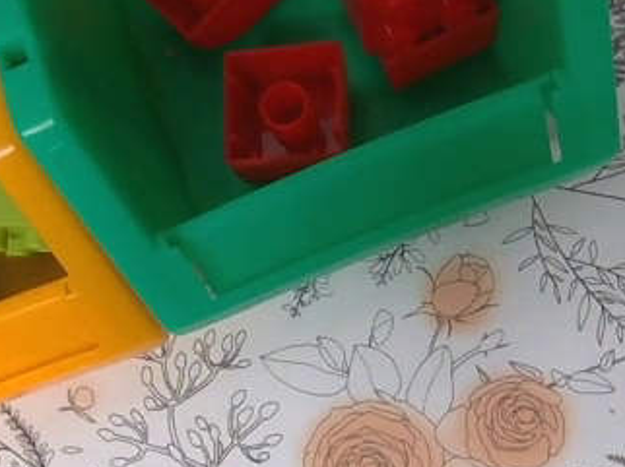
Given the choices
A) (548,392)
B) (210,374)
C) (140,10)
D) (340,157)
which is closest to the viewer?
(340,157)

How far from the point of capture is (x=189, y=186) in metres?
0.226

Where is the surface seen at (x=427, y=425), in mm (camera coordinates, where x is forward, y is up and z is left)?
(205, -53, -32)

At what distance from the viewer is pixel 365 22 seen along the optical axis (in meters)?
0.192

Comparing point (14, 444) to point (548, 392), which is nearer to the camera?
point (548, 392)

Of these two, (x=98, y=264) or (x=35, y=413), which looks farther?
(x=35, y=413)

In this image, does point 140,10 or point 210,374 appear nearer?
point 210,374

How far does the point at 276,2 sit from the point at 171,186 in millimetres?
66

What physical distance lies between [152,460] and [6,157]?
0.103 m

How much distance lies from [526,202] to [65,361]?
0.131 meters

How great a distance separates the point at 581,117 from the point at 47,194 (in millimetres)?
120

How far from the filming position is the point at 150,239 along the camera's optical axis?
0.175 meters

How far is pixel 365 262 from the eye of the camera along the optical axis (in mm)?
217

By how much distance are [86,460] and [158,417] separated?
1.03 inches

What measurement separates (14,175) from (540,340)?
0.137 metres

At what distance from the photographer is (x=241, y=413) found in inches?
8.54

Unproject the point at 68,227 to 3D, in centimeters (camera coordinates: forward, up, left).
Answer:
(17.3, 0.1, 5.5)

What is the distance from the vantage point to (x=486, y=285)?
8.22 inches

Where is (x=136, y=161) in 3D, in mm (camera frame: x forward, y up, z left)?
(189, 17, 43)

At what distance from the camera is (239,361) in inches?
8.65

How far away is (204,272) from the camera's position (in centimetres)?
18.3

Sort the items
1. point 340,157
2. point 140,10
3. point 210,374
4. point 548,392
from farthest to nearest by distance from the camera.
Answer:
point 140,10, point 210,374, point 548,392, point 340,157

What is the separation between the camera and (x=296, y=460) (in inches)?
8.31
